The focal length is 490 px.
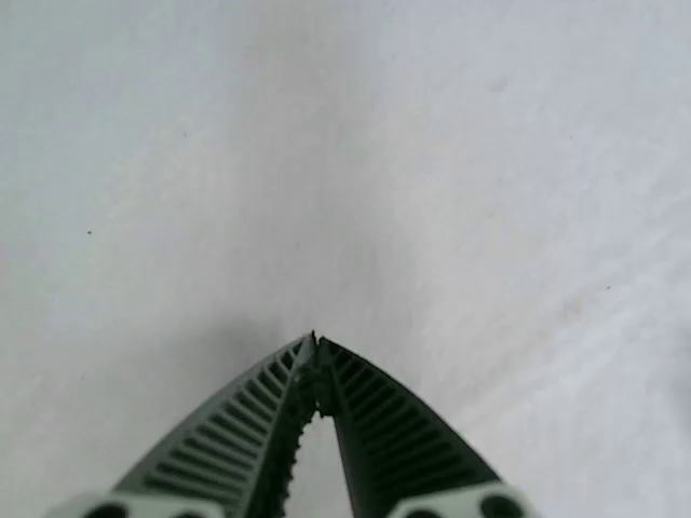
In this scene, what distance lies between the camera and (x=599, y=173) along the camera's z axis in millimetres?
160

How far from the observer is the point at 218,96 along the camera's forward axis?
191 millimetres

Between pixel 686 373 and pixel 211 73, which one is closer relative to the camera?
pixel 686 373

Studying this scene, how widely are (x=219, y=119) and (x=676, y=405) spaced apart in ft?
0.60

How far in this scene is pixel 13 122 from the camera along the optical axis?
0.20m

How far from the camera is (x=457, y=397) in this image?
6.05 inches

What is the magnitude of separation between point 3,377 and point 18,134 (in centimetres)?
9.8

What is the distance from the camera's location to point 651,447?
5.64 inches

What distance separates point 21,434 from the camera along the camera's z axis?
0.17m

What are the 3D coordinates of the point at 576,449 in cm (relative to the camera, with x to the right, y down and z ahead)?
(6.9, 5.6, 14.6)

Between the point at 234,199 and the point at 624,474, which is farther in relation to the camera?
the point at 234,199

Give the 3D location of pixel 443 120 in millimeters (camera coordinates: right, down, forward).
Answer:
(35, -51, 177)

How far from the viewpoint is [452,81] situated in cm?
17.9

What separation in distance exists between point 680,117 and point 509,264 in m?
0.07

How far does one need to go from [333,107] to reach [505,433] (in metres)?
0.13

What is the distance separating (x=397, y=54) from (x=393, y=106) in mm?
21

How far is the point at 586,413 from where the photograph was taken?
148 millimetres

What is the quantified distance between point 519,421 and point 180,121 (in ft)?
0.53

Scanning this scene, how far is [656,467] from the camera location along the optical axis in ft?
0.47

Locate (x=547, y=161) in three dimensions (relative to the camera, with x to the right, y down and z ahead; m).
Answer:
(0.069, -0.034, 0.166)
